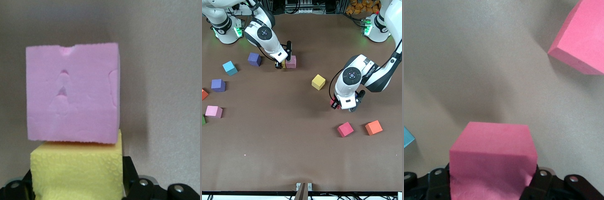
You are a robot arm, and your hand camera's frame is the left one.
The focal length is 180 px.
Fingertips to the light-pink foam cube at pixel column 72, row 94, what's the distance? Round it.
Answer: The fingertips are 8cm from the light-pink foam cube at pixel column 72, row 94.
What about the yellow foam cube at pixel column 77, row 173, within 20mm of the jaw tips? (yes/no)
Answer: no
